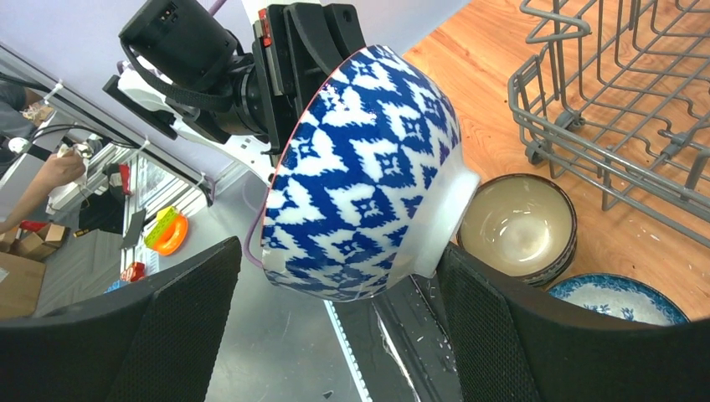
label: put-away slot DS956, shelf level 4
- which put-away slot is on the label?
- DS956
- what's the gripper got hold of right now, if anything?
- a patterned bowl
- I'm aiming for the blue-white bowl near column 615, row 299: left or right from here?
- right
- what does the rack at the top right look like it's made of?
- coated metal wire
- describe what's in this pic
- A blue and white patterned bowl is held up between a wrist gripper's dark fingers and another robot arm's gripper, with a wire dish rack, a beige bowl and a blue-rimmed dish on a wood-look table, and a cluttered workshop floor behind.
